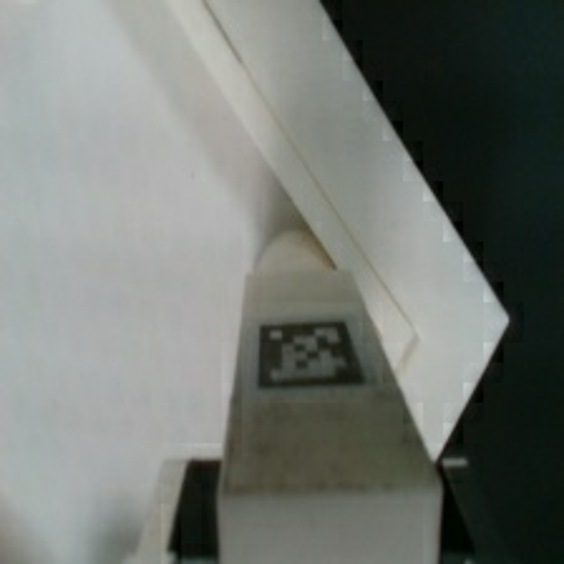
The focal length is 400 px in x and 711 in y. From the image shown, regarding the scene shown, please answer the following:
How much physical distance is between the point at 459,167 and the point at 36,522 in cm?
17.8

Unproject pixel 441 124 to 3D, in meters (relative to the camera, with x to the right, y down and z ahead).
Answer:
(0.055, -0.031, 0.142)

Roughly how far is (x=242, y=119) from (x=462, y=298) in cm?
7.3

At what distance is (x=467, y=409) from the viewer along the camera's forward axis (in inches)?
6.22

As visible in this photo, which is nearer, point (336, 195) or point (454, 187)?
point (336, 195)

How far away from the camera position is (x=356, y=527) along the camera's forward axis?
5.8cm

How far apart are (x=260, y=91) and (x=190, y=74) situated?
0.115ft

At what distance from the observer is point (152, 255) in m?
0.143

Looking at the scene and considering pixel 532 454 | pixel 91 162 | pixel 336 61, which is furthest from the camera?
pixel 532 454

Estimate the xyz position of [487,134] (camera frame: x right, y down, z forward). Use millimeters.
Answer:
(72, -29, 143)

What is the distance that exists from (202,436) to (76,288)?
0.055 meters

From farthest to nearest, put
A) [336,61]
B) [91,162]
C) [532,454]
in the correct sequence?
1. [532,454]
2. [91,162]
3. [336,61]

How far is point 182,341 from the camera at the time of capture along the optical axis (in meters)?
0.147

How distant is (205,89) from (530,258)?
12.4 cm

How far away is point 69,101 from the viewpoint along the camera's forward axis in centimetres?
13.5

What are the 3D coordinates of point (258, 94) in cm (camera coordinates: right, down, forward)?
(-0.8, -2.9, 11.2)

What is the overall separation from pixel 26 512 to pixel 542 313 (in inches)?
8.07

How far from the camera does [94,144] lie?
0.137 m

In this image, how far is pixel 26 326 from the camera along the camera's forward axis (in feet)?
0.475

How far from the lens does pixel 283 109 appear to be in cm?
11.3

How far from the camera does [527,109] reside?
0.142m

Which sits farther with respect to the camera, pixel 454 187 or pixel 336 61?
pixel 454 187

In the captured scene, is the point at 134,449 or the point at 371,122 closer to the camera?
the point at 371,122
